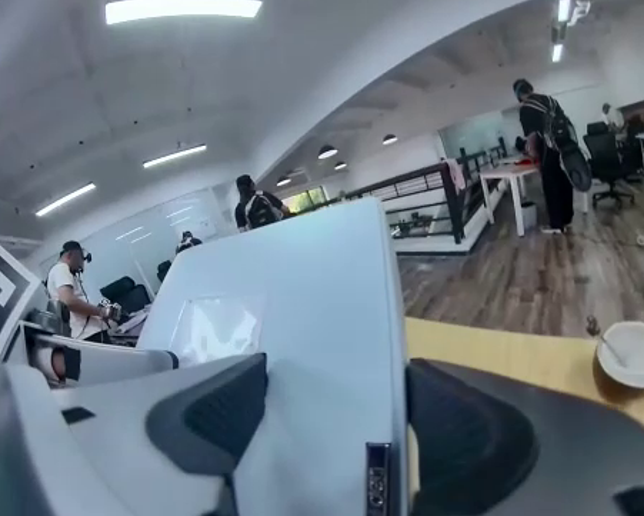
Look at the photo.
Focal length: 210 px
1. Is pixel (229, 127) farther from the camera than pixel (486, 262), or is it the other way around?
Pixel (229, 127).
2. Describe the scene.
A gripper with dark finger pads is close to a large pale, box-like object near a light wooden surface. Behind it is an open room with a wood-look floor, desks, office chairs and a dark railing. Several people are standing around, some wearing backpacks or headgear.
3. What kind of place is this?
An open office or workspace
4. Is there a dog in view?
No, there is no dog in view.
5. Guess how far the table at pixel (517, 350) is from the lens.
26 cm.
